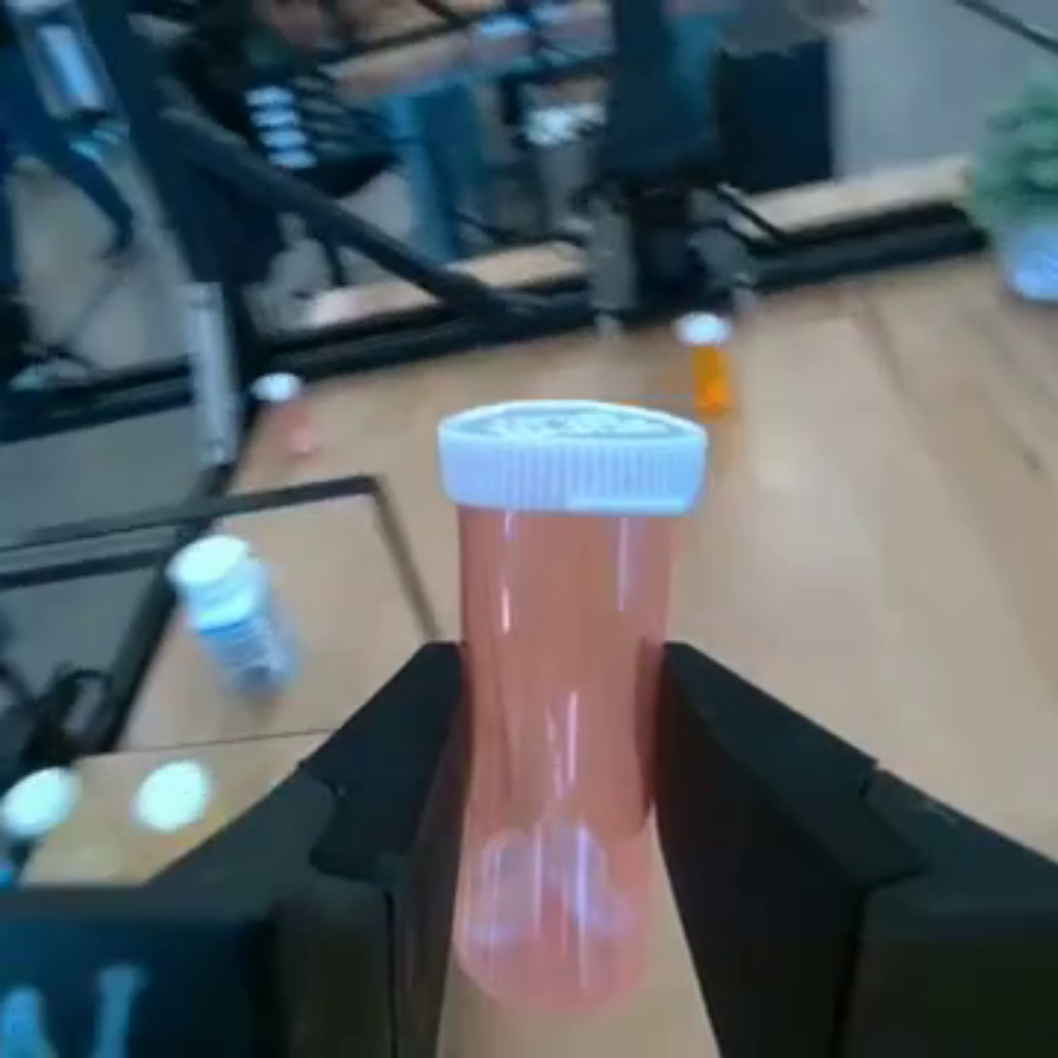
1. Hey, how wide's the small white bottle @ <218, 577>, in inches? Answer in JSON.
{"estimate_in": 1.7}
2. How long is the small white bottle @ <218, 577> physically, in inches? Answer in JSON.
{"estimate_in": 3.7}
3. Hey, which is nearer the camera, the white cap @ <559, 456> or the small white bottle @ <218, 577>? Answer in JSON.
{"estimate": "white cap"}
